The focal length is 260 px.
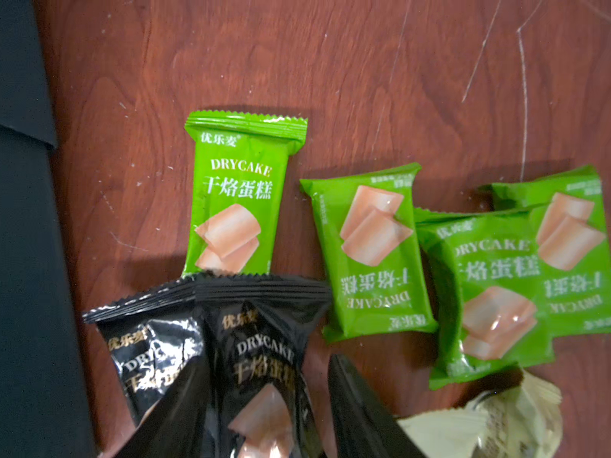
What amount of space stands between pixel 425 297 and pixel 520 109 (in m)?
0.10

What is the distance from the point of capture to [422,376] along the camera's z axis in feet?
0.45

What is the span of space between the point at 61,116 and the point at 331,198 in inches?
5.17

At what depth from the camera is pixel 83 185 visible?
0.11m

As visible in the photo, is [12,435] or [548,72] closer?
[12,435]

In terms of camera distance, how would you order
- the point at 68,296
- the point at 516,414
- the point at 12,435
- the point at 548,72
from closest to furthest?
the point at 12,435 < the point at 68,296 < the point at 516,414 < the point at 548,72

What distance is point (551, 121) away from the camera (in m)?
0.14

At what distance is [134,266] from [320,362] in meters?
0.10

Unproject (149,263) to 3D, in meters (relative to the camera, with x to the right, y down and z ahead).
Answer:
(-0.075, 0.016, 0.115)

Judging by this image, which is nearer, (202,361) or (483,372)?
(202,361)

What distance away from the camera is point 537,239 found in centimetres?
12.7

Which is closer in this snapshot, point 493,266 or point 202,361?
point 202,361

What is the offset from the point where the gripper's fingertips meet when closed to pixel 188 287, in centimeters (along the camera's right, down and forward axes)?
(-3.4, -2.8, 0.1)

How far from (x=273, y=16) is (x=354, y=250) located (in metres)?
0.11

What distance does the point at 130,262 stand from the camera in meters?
0.11

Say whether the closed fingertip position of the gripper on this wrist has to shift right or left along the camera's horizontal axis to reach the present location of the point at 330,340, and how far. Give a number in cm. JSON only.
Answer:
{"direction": "right", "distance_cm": 2.3}

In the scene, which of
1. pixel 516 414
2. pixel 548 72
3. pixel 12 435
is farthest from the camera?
pixel 548 72

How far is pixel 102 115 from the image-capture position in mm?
110

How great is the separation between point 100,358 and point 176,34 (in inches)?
5.88

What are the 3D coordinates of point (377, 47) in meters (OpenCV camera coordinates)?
(0.034, -0.081, 0.128)

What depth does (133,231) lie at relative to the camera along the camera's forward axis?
4.46 inches

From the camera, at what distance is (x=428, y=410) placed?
0.453 feet

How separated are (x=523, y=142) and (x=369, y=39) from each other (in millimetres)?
89

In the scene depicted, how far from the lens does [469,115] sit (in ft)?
0.45

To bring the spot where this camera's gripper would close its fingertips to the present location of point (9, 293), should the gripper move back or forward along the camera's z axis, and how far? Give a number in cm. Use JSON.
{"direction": "back", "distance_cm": 2.3}

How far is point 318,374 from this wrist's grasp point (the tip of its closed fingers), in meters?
0.04

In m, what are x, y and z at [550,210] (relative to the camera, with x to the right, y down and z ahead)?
(0.104, -0.008, 0.126)
